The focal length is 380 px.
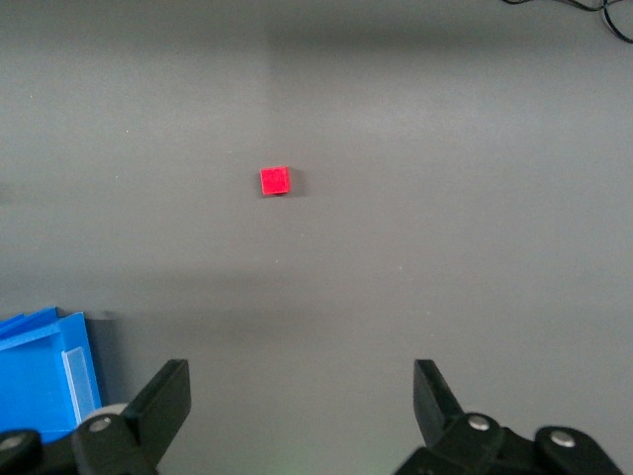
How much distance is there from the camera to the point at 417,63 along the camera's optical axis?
54.1 centimetres

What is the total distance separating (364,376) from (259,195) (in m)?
0.34

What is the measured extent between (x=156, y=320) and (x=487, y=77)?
62.0 centimetres

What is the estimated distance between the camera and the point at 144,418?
4.60 inches

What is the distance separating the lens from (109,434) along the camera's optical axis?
101 millimetres

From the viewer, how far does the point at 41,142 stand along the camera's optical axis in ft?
1.86

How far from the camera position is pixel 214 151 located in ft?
1.85

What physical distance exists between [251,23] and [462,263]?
468mm

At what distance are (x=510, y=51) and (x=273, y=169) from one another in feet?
1.23

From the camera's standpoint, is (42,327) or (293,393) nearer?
(42,327)

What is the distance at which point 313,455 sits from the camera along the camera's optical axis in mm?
652

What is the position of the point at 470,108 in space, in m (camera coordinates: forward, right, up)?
(0.551, 0.219, 0.189)

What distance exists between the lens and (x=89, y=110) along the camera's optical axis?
0.56m

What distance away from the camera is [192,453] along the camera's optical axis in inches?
25.84

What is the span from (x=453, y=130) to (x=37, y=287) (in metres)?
0.69

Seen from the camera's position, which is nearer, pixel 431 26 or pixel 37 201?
pixel 431 26

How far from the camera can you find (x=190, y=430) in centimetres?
64.8

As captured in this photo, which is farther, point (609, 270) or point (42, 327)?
point (609, 270)

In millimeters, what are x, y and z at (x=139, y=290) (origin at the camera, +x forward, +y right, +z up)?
(602, -283, -81)

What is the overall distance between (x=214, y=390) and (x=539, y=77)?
0.69 m

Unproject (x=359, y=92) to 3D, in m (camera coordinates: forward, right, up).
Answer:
(0.549, 0.058, 0.211)
